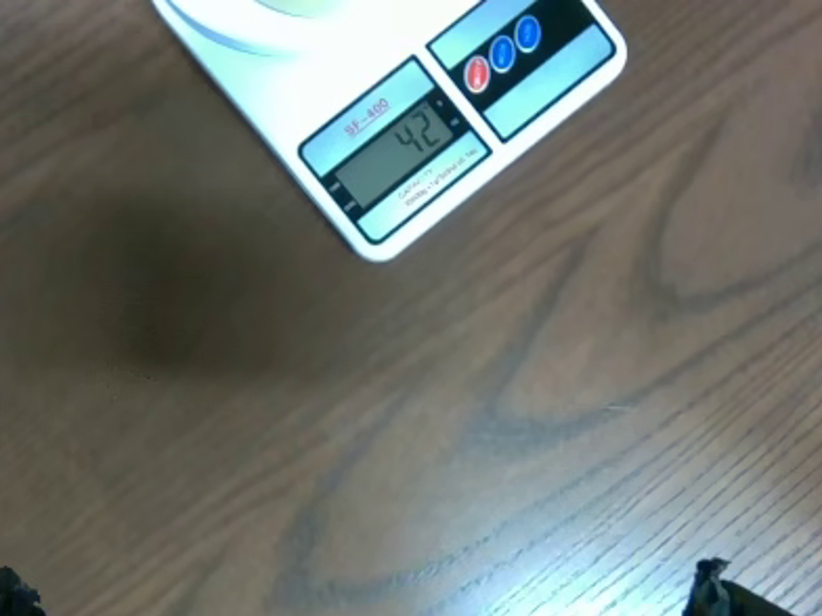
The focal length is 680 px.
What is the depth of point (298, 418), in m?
0.307
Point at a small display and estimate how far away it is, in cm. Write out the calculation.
Pixel: (416, 135)
Opposite edges: (349, 190), (439, 118)
Span in the image = √((439 - 349)² + (190 - 118)²) = 115 px
Actual span ≈ 5.1 cm
Distance = focal length × actual span / span in the image = 680 × 5.1 / 115 = 30.2 cm
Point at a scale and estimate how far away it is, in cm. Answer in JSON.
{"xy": [397, 93], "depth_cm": 29.7}
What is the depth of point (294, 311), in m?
0.312
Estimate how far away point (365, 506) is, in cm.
30.3
